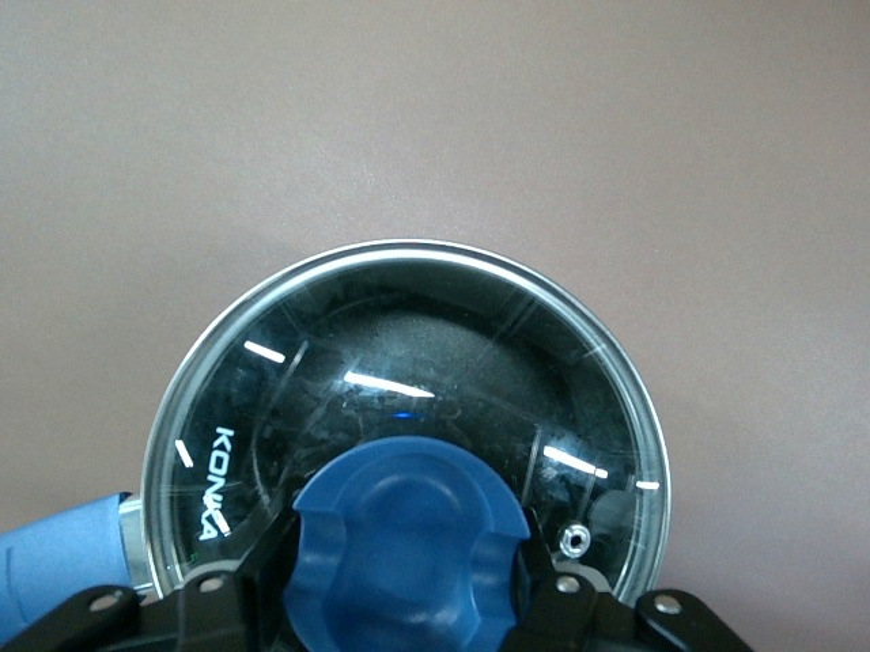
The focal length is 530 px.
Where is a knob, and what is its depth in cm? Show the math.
Location: (409, 537)
Opposite edges: (299, 544), (519, 544)
Size in pixels = 519 - 299 = 220 px
Physical size ≈ 5.5 cm
Depth = focal length × physical size / size in pixels = 530 × 5.5 / 220 = 13.2 cm
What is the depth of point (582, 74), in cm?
26.0
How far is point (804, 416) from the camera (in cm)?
26.4
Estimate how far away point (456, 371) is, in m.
0.179
